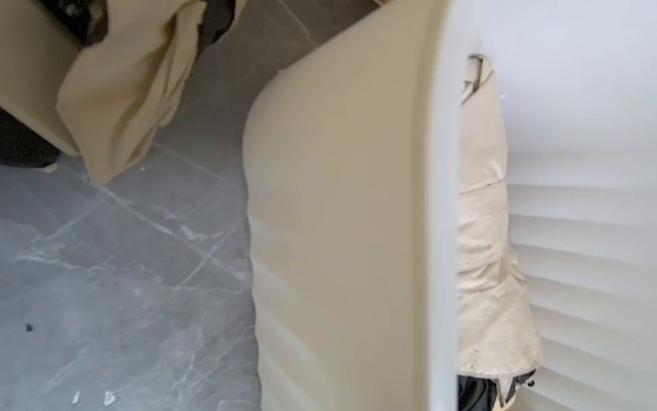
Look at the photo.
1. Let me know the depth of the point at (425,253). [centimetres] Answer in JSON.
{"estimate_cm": 7.3}
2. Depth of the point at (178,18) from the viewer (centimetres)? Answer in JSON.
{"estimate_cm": 13.2}
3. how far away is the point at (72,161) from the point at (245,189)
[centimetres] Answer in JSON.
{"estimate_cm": 5.6}
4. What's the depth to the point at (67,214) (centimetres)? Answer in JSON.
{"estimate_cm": 16.4}
